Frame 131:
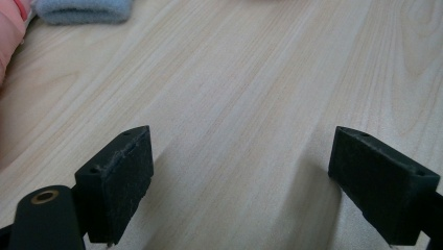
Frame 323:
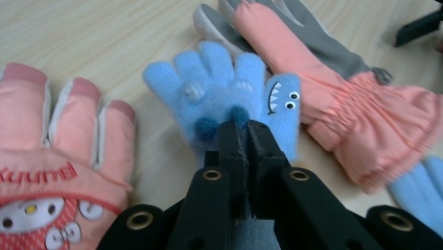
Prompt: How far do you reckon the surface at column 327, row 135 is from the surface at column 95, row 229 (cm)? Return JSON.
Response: {"answer_cm": 15.5}

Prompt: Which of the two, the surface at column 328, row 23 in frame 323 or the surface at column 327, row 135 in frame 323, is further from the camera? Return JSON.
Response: {"answer": "surface at column 328, row 23 in frame 323"}

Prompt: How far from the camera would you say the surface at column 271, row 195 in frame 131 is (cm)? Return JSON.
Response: {"answer_cm": 9.8}

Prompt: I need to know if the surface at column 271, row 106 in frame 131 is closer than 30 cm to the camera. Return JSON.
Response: {"answer": true}

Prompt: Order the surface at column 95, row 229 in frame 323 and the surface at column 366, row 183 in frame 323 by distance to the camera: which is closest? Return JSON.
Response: {"answer": "surface at column 95, row 229 in frame 323"}

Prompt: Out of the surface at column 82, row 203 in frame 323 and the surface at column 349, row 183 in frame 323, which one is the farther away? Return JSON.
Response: {"answer": "surface at column 349, row 183 in frame 323"}

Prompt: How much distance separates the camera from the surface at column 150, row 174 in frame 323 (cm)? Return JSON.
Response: {"answer_cm": 15.7}

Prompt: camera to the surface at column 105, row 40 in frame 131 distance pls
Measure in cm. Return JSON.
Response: {"answer_cm": 14.3}

